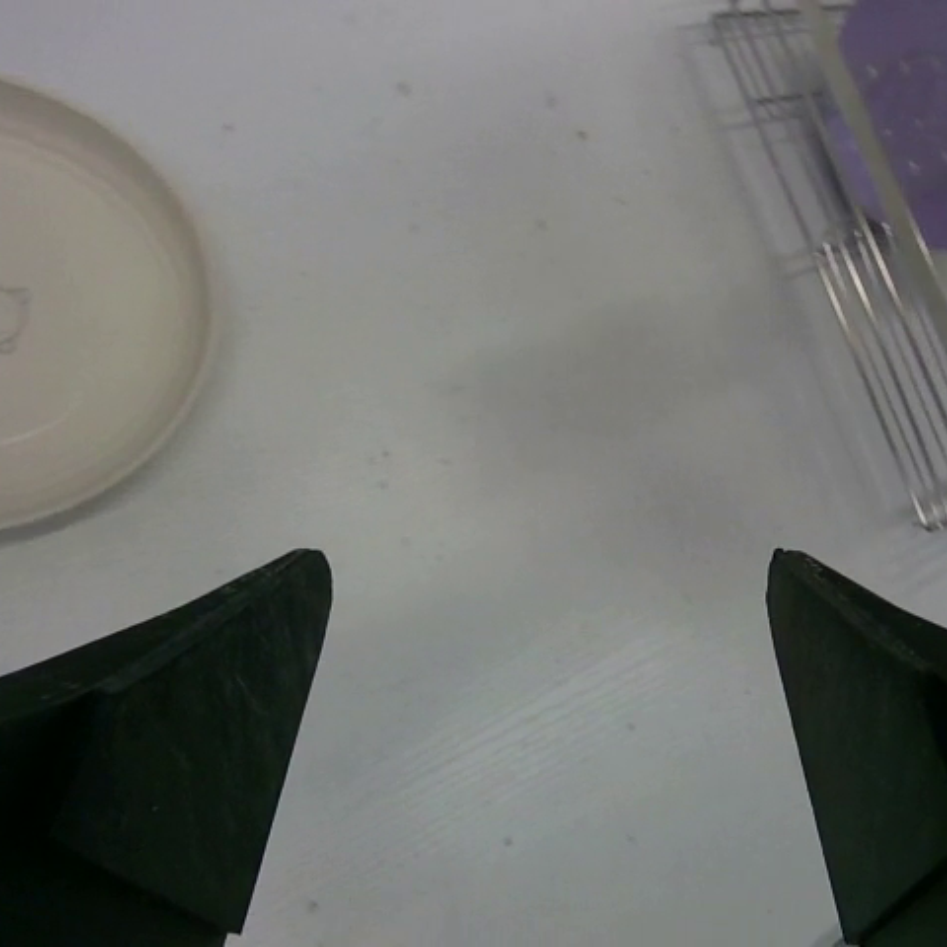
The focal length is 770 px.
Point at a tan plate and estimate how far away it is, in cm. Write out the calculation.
Location: (77, 326)
Edges: (76, 113), (76, 504)
Size in the image = 504 - 113 = 391 px
Real size: about 17.5 cm
Depth = focal length * real size / size in the image = 770 * 17.5 / 391 = 34.5 cm
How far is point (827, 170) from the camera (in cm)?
54.2
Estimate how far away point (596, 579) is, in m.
0.417
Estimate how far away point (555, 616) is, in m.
0.404
